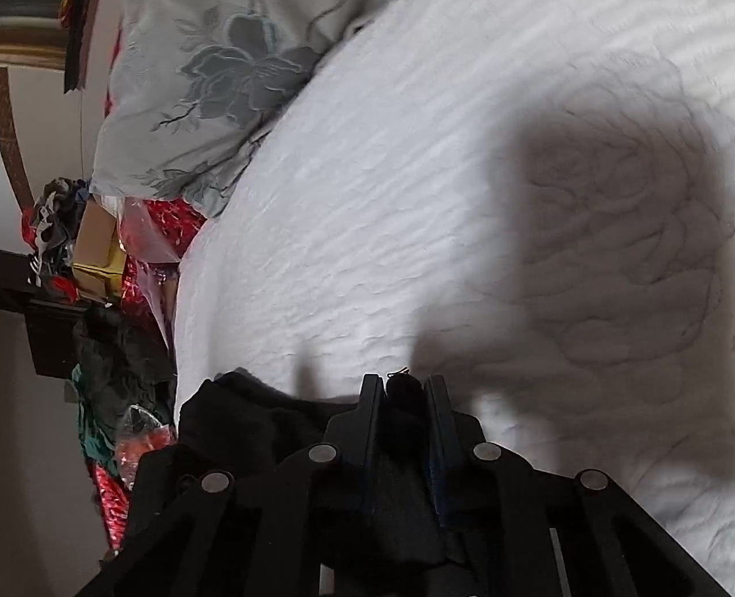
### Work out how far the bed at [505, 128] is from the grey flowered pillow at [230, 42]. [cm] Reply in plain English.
Looks like 29.1 centimetres.

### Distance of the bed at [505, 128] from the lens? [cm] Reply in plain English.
The depth is 12.5 centimetres.

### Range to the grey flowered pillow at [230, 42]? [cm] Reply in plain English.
I'd estimate 25.6 centimetres.

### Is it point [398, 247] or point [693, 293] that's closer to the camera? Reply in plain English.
Point [693, 293] is nearer.

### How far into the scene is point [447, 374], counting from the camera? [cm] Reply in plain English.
About 13.9 centimetres from the camera.

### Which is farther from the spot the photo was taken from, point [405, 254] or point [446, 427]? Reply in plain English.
Point [405, 254].

